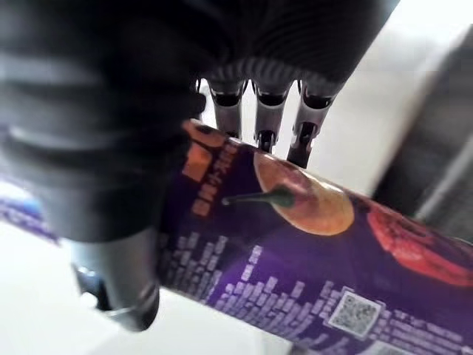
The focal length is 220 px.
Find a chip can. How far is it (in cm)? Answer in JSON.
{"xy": [310, 251], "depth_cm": 8.4}
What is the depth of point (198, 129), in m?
0.100
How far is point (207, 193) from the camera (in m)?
0.086
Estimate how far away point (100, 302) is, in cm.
7.1
